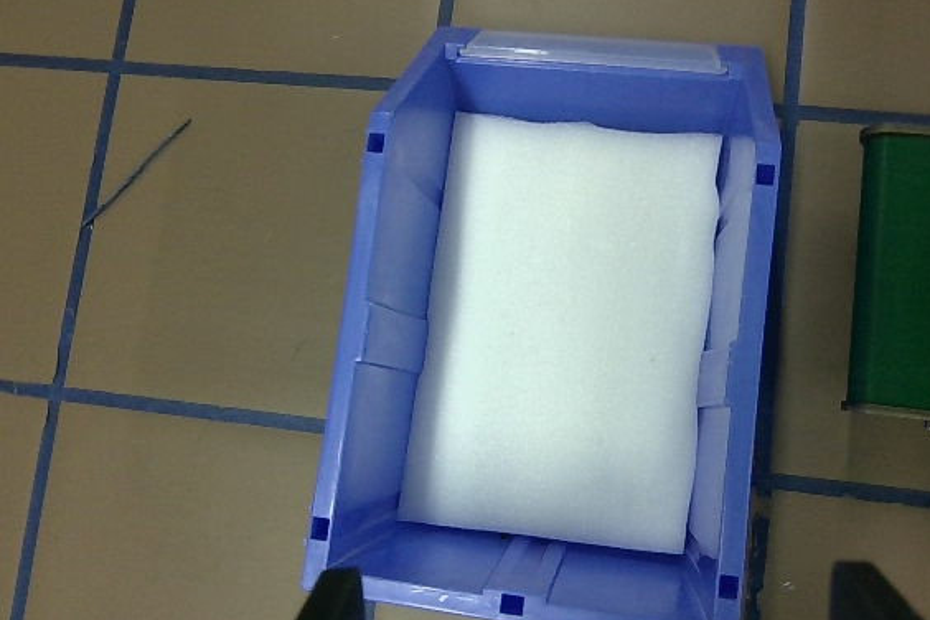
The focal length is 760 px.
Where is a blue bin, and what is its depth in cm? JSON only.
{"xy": [647, 86], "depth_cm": 45.8}
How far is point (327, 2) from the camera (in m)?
0.548
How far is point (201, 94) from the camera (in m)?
0.551
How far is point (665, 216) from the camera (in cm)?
47.2
